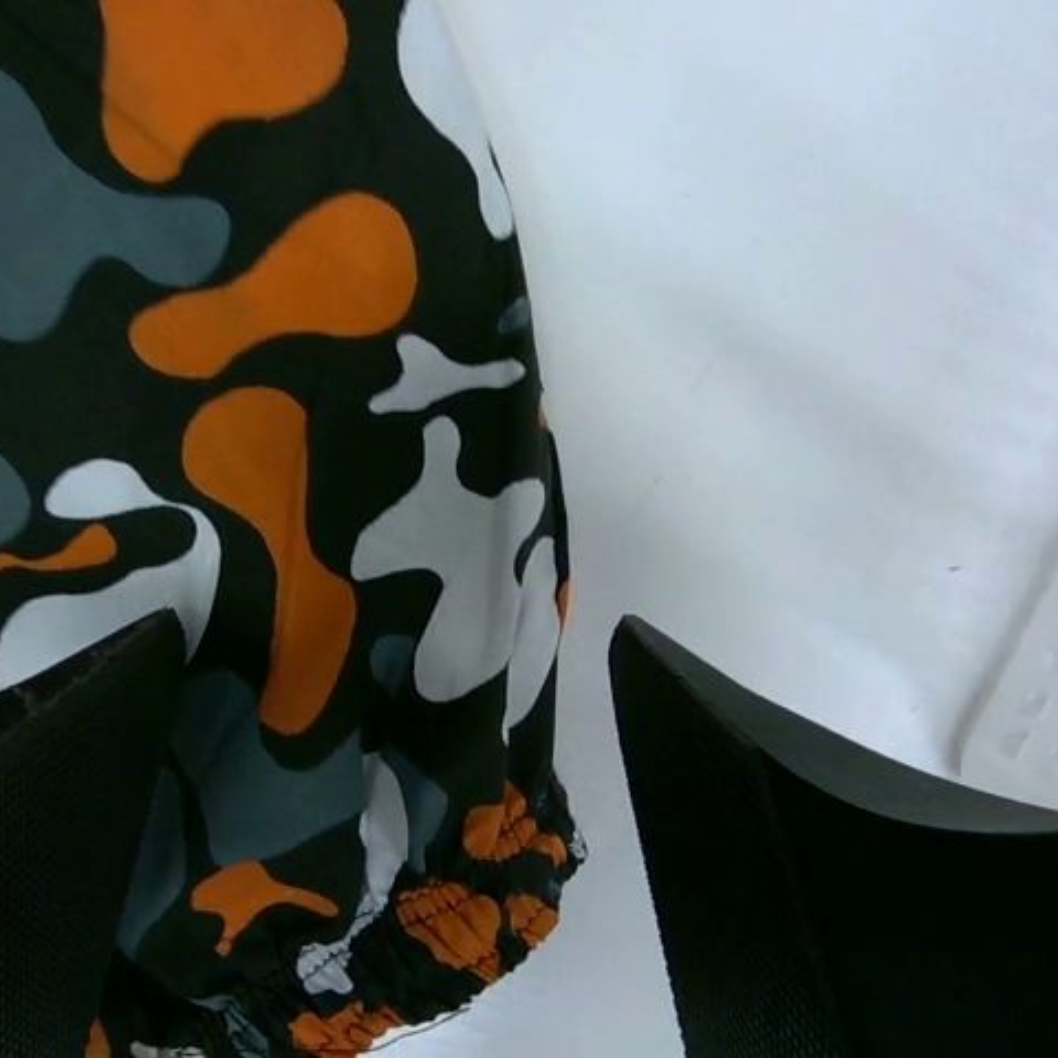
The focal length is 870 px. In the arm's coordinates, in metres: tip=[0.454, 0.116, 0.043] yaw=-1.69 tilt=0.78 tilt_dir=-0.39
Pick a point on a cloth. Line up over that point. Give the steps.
Cloth: pixel (115, 309)
Going straight down, the gripper lands at: (377, 615)
Error right in the image ≈ -0.045 m
Error up in the image ≈ 0.055 m
Image right, in the arm's axes = (cos(yaw), sin(yaw)) = (cos(-1.69), sin(-1.69)) = (-0.119, -0.993)
Image up, in the arm's axes = (-sin(yaw), cos(yaw)) = (0.993, -0.119)
Move = error right * image right + error up * image up = -0.045 * (-0.119, -0.993) + 0.055 * (0.993, -0.119) = (0.060, 0.038) m
New position = tip + move = (0.454, 0.116) + (0.060, 0.038) = (0.514, 0.154) m
Length of the move = sqrt(0.060^2 + 0.038^2) = 0.071 m
Lined up before moving (within 0.02 m)? 0.071 >= 0.02, so no
